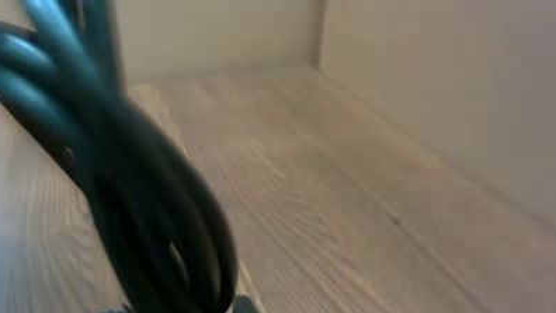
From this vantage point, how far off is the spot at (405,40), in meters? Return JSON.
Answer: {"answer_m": 0.800}
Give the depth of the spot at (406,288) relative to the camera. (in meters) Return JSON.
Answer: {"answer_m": 0.500}
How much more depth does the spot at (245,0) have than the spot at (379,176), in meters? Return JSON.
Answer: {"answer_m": 0.303}
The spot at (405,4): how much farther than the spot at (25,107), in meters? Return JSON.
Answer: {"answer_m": 0.723}
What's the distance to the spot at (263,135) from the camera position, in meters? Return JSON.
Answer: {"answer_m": 0.786}
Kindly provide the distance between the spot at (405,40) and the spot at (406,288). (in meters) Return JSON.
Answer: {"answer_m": 0.457}
